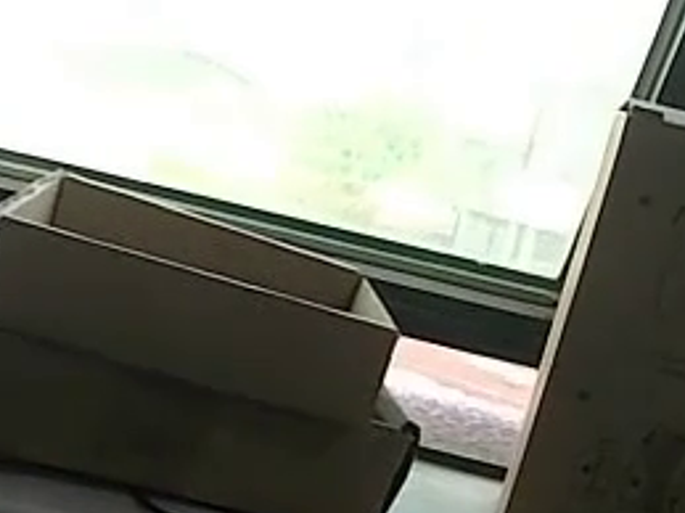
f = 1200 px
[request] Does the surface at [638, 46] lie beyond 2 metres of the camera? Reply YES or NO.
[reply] NO
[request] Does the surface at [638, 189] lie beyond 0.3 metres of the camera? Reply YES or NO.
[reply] YES
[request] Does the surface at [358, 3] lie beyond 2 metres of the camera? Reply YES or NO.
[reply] NO
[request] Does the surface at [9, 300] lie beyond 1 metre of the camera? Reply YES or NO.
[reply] NO
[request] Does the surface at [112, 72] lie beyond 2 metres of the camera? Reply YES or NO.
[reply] NO
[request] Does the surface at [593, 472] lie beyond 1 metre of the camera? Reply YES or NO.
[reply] NO
